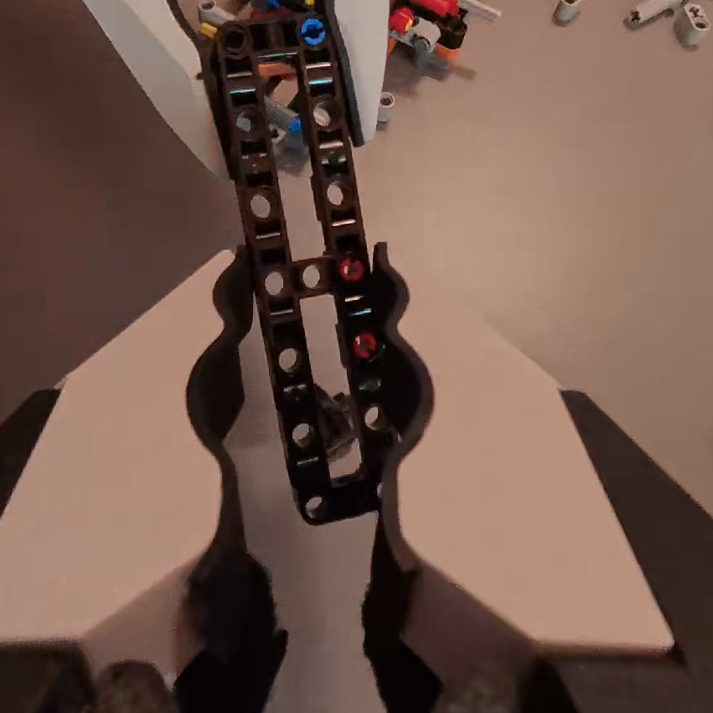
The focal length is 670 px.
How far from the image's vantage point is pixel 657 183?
0.840 feet

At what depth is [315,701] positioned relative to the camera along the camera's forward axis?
182 millimetres

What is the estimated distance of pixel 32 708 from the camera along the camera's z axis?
0.057m

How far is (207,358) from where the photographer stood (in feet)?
0.320

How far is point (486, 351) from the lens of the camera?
0.103m

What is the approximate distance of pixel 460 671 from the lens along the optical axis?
0.074 m

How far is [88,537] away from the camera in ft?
0.235

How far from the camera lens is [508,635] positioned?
67 millimetres
